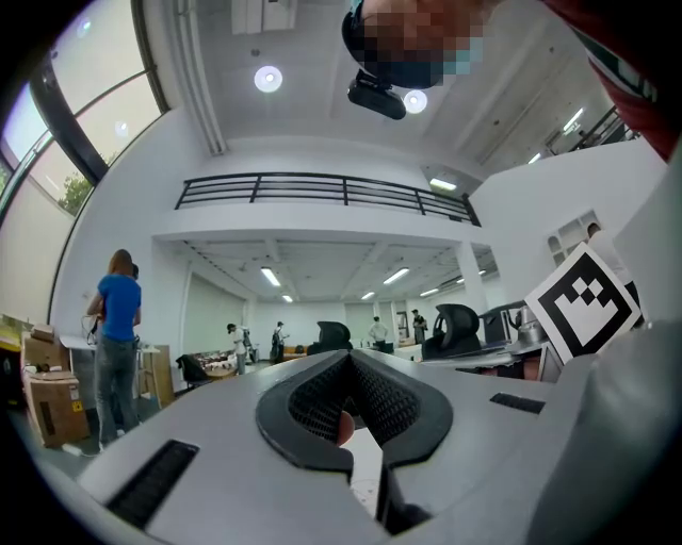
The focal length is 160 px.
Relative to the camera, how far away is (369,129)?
3.326 meters

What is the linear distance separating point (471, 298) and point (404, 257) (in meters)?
1.697

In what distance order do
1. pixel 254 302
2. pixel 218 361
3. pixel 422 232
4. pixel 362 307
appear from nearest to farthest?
pixel 422 232, pixel 218 361, pixel 254 302, pixel 362 307

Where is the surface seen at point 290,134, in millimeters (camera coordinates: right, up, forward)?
(-1177, 2947, 2732)

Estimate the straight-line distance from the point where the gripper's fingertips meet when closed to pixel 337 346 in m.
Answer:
1.007

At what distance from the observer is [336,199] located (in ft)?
8.019

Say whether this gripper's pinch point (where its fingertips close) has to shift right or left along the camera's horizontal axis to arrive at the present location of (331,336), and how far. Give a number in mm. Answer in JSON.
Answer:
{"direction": "left", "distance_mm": 93}

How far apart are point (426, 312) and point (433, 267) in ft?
12.657

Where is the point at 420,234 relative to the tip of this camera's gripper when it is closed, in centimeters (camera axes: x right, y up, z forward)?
(115.6, 62.6, 221.8)

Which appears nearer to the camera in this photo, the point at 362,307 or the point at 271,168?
the point at 271,168

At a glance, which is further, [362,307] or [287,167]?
[362,307]

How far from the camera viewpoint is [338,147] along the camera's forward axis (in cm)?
309.4

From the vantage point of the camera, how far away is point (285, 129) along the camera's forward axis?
2.774m

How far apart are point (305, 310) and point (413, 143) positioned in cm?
684.4

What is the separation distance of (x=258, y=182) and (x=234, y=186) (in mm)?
450

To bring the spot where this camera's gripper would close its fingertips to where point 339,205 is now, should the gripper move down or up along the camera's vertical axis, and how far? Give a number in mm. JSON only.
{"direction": "up", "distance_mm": 993}

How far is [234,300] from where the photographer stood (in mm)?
4614

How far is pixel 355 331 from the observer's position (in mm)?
6578

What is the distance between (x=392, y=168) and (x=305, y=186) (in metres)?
2.104

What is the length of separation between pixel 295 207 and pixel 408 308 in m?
6.785

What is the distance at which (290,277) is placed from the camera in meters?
4.225

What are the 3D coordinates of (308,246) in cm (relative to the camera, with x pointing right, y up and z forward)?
(-66.9, 45.8, 286.3)

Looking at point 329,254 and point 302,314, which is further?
point 302,314

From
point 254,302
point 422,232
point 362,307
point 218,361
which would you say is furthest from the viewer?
point 362,307

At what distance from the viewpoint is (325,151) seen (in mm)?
3011

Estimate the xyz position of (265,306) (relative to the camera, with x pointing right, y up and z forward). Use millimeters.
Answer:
(-3227, -1411, 6072)

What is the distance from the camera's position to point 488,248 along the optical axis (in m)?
2.748
